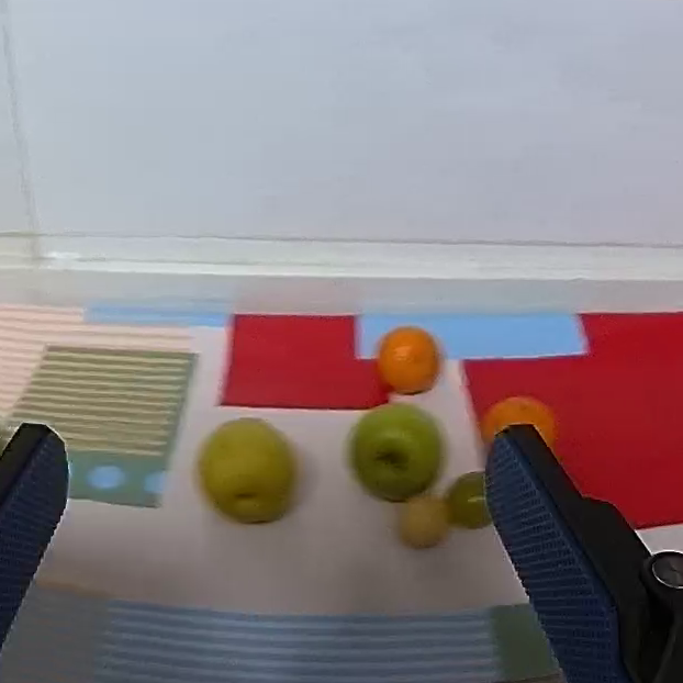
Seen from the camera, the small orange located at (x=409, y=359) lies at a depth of 39 cm.
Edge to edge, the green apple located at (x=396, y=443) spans 5 cm.
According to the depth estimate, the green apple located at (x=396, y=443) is 31 cm from the camera.
